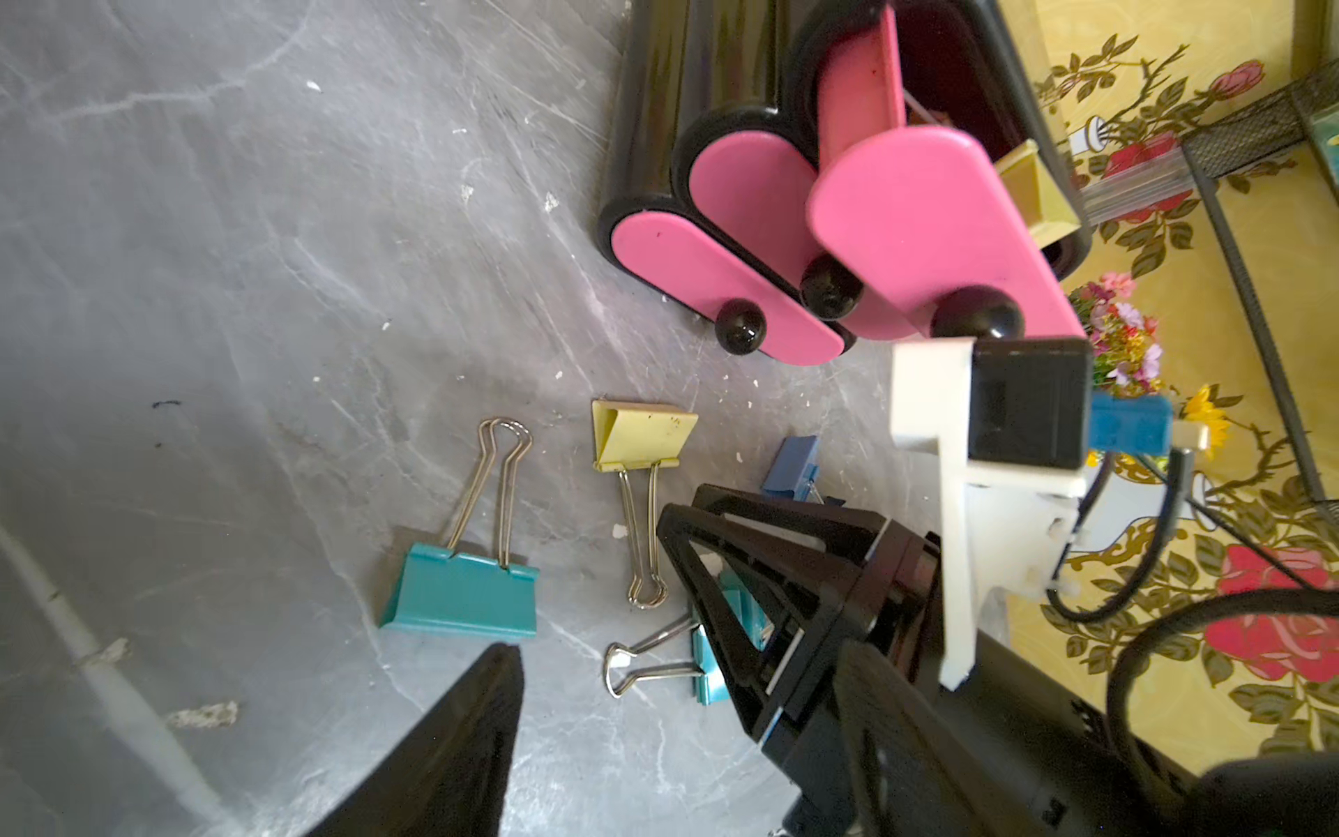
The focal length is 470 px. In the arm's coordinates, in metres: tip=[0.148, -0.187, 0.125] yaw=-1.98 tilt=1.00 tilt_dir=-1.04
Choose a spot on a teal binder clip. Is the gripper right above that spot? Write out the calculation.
Teal binder clip: at (467, 594)
Where the gripper would land: (479, 618)
Gap right in the image ≈ -0.004 m
Gap up in the image ≈ 0.007 m
Image right, in the arm's axes = (cos(yaw), sin(yaw)) = (cos(-1.98), sin(-1.98)) = (-0.398, -0.917)
Image up, in the arm's axes = (-sin(yaw), cos(yaw)) = (0.917, -0.398)
Move = gap right · image right + gap up · image up = -0.004 · (-0.398, -0.917) + 0.007 · (0.917, -0.398) = (0.008, 0.001) m
New position = tip + move = (0.148, -0.187) + (0.008, 0.001) = (0.156, -0.186) m
Length of the move = √(0.008² + 0.001²) = 0.008 m
Lined up (within 0.02 m)? 0.008 < 0.02, so yes
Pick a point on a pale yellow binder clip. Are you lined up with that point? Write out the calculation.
Pale yellow binder clip: at (639, 431)
Where the gripper would land: (479, 618)
Gap right in the image ≈ 0.075 m
Gap up in the image ≈ 0.077 m
Image right, in the arm's axes = (cos(yaw), sin(yaw)) = (cos(-1.98), sin(-1.98)) = (-0.398, -0.917)
Image up, in the arm's axes = (-sin(yaw), cos(yaw)) = (0.917, -0.398)
Move = gap right · image right + gap up · image up = 0.075 · (-0.398, -0.917) + 0.077 · (0.917, -0.398) = (0.041, -0.099) m
New position = tip + move = (0.148, -0.187) + (0.041, -0.099) = (0.189, -0.286) m
Length of the move = √(0.041² + (-0.099)²) = 0.107 m
Lined up (within 0.02 m)? 0.107 ≥ 0.02, so no
